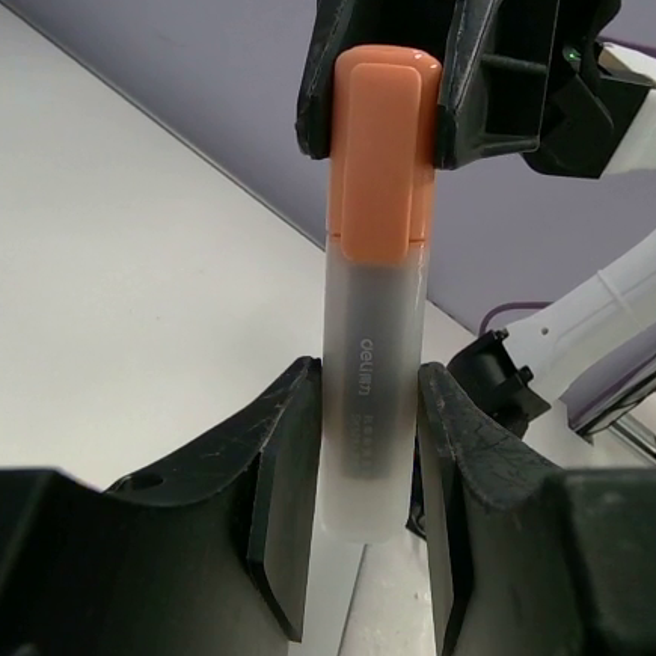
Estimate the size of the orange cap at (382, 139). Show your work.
Real size ≈ 4.5 cm
Endpoints: (374, 262), (389, 47)
Apparent size = √((389 - 374)² + (262 - 47)²) = 216 px
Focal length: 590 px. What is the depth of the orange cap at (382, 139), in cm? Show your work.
Distance = focal length · real size / apparent size = 590 · 4.5 / 216 = 12.3 cm
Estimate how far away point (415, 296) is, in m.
0.142
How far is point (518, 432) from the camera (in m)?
0.507
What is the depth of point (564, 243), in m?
0.776
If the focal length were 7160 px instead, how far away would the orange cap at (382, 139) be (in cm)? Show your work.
Distance = focal length · real size / apparent size = 7160 · 4.5 / 216 = 149.2 cm
